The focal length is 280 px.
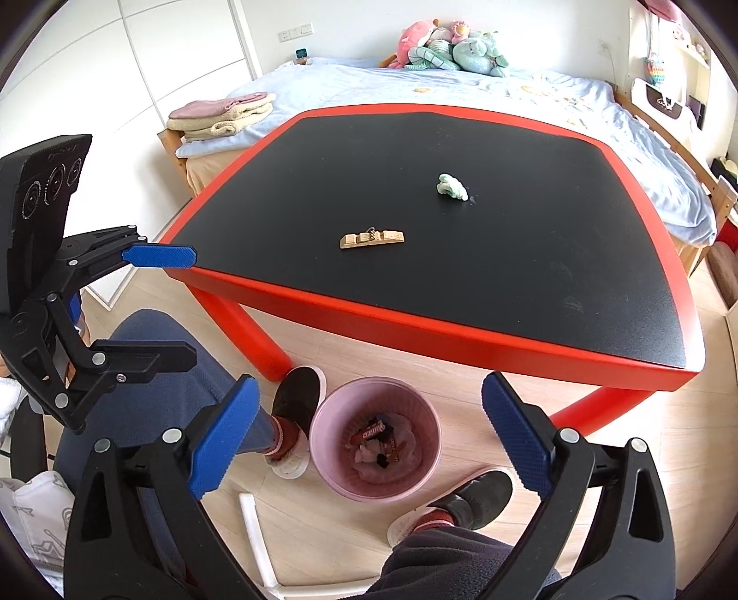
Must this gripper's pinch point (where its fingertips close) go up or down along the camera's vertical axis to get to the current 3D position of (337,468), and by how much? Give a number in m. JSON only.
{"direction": "down", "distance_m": 0.270}

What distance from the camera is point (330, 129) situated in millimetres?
464

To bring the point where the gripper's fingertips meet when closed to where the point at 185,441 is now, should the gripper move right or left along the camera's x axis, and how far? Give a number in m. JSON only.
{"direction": "left", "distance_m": 0.054}

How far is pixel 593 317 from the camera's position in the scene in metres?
0.179

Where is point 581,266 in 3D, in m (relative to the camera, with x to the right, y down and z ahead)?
(0.199, -0.030, 0.209)

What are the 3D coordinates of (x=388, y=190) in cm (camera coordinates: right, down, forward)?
(2.3, -12.4, 30.9)

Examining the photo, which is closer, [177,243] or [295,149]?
[177,243]

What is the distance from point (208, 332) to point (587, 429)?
3.305 ft

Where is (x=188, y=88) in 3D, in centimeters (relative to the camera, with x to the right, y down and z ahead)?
(-104.3, -122.2, 105.0)

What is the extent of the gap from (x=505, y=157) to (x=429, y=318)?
288 mm

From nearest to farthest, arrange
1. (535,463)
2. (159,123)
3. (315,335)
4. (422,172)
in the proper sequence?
(535,463), (422,172), (315,335), (159,123)

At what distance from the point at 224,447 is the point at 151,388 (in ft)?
0.664

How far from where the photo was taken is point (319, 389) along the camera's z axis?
25.31 inches

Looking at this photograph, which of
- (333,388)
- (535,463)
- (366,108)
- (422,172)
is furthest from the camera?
(333,388)

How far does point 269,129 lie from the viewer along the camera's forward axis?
26.23 inches

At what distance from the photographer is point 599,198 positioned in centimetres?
26.2

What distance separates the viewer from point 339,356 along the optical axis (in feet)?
2.340

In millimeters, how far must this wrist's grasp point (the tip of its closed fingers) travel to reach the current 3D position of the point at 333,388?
570

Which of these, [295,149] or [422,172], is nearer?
[422,172]

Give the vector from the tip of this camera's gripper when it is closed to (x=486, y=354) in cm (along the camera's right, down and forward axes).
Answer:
(8.8, 0.5, 7.0)

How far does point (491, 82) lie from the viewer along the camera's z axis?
0.833 metres

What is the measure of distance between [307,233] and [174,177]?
1527mm

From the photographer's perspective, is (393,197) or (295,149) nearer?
(393,197)

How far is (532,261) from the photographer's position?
221 mm

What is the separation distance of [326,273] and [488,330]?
14.3 cm

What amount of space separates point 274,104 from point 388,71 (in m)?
0.598

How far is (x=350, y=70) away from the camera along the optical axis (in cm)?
105.4
